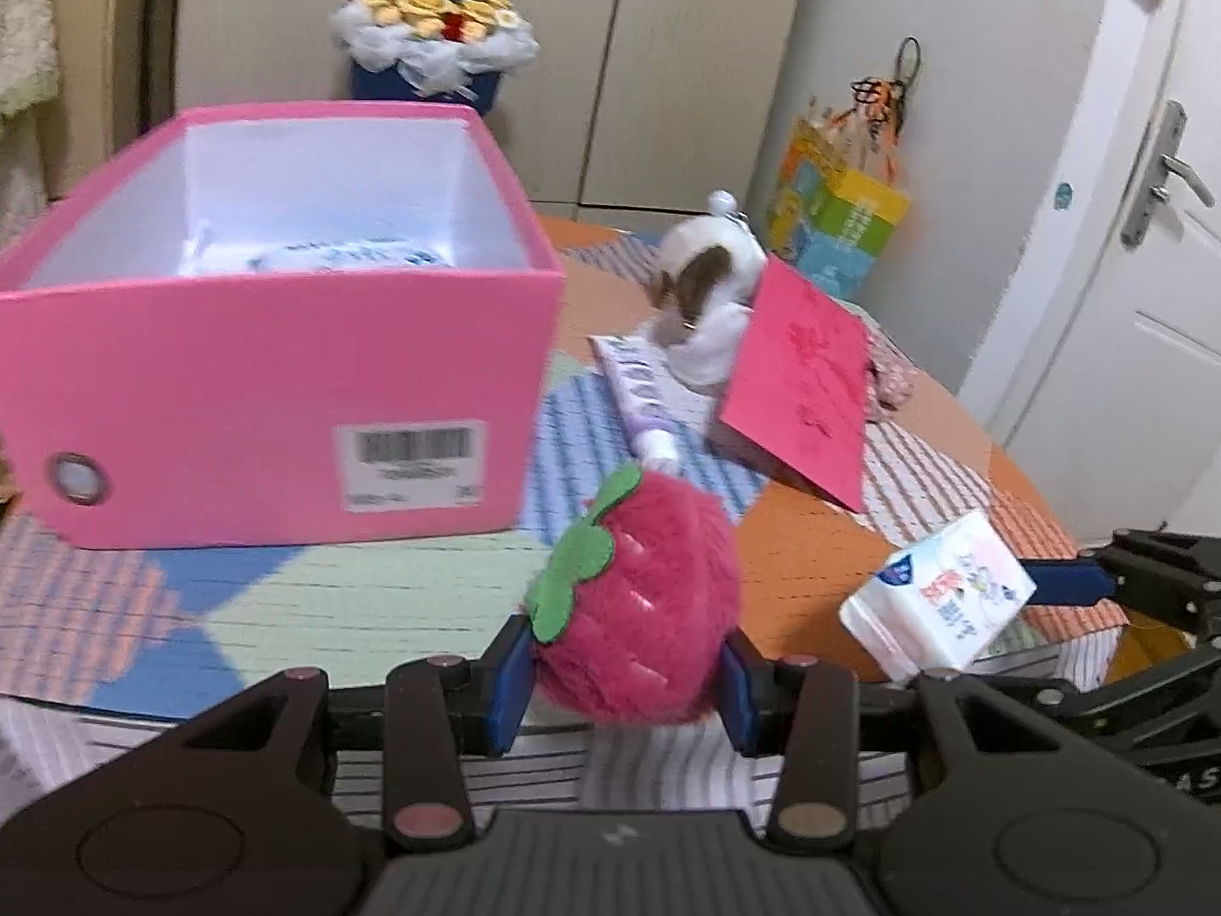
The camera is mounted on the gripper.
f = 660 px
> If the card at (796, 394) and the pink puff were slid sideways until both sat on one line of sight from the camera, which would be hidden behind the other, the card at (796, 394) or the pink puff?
the card
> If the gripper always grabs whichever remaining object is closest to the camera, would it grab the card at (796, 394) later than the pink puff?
yes
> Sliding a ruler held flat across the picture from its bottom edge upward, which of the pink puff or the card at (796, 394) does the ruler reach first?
the pink puff
